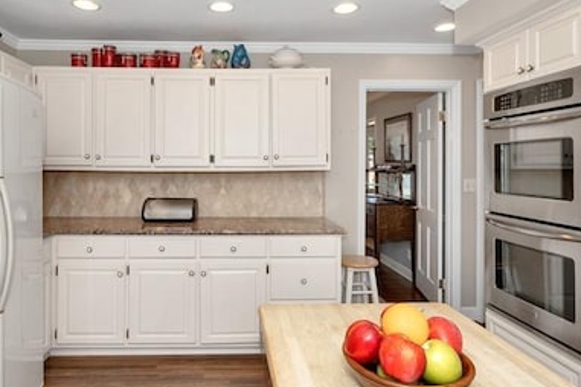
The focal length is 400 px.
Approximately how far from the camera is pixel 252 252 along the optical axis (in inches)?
115

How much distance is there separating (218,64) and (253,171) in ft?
3.02

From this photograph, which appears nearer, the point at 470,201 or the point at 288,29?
the point at 288,29

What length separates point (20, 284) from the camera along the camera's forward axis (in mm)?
1894

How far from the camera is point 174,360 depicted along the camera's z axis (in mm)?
2865

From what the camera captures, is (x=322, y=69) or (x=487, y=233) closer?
(x=487, y=233)

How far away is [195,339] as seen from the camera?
9.55 feet

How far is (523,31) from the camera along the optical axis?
7.41ft

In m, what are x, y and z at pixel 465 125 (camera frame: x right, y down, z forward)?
(1.53, -0.62, 3.76)

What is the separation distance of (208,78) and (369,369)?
259cm

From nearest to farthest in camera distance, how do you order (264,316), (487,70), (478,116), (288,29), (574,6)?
1. (264,316)
2. (574,6)
3. (487,70)
4. (288,29)
5. (478,116)

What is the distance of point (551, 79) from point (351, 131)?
1.67 meters

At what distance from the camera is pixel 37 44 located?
10.2 ft

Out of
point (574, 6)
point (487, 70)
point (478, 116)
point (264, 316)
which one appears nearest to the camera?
point (264, 316)

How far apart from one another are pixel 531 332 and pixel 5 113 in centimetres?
279

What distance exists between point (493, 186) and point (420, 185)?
1.92 metres

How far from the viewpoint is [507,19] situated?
2.21m

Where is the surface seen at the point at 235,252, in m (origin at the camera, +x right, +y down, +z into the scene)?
(-0.41, 0.41, 2.91)

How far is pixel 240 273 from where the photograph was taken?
2.92 meters

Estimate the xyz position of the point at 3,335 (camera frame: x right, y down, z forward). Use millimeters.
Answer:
(-1309, 646, 1737)

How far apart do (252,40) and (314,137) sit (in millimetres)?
1007

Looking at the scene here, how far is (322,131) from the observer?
3.22m

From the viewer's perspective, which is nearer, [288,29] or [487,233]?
[487,233]
